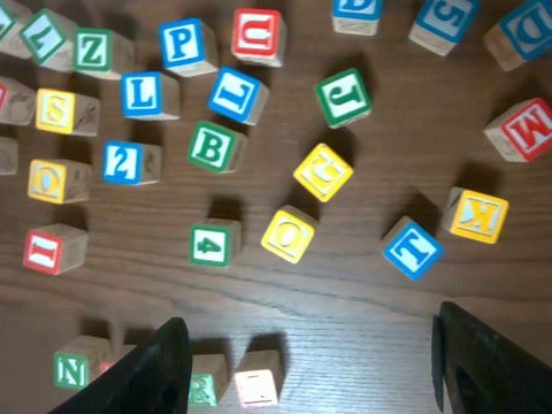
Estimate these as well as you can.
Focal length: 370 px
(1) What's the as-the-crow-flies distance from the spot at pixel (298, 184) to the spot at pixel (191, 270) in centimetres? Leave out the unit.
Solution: 11.5
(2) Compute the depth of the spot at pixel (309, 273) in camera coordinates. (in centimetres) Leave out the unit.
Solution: 29.5
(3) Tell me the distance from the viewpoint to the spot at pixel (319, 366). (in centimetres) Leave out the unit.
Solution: 30.3
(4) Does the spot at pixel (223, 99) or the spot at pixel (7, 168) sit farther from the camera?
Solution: spot at pixel (7, 168)
